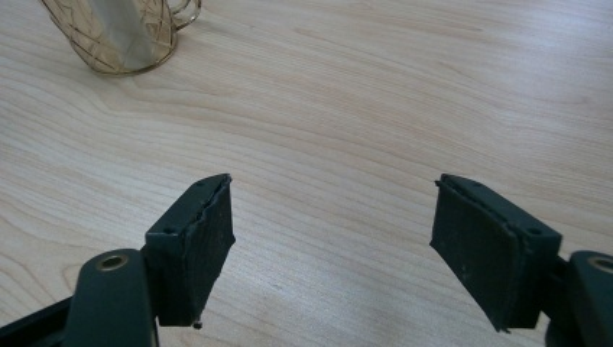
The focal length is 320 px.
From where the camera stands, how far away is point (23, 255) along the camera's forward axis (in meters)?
0.150

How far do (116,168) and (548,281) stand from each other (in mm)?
198

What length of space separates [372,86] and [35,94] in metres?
0.233

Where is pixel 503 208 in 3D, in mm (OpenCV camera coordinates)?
(47, 9, 75)

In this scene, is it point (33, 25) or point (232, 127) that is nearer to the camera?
point (232, 127)

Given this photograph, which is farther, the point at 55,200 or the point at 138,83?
the point at 138,83

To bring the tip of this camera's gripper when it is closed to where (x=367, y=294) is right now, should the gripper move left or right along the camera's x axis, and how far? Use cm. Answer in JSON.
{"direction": "right", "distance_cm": 1.9}

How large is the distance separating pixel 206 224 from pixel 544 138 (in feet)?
0.676

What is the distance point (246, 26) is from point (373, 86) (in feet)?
0.401

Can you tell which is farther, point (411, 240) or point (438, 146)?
point (438, 146)

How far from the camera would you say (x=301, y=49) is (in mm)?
242

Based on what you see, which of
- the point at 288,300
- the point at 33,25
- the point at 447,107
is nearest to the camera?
the point at 288,300

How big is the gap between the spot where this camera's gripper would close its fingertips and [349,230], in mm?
51

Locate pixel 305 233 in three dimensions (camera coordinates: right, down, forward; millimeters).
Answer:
(0, 30, 156)

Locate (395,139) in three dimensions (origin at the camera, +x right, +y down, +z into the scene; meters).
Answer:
(0.054, -0.020, 0.189)

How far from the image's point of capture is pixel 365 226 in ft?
0.517

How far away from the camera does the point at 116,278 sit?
59mm

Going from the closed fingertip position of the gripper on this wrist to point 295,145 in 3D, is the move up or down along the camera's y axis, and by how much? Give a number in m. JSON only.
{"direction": "up", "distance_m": 0.023}

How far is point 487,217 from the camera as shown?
0.244 ft

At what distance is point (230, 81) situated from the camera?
0.221 m

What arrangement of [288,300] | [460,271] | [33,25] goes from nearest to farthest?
[460,271] < [288,300] < [33,25]

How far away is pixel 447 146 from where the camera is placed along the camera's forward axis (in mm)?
186

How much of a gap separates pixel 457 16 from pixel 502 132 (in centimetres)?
13.2

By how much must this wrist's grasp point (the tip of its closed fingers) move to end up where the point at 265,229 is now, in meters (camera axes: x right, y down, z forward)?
(-0.029, 0.021, 0.045)

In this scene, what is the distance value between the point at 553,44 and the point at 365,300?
25.2 cm

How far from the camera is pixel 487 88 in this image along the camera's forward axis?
21.5 centimetres

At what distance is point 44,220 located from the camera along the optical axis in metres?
0.161
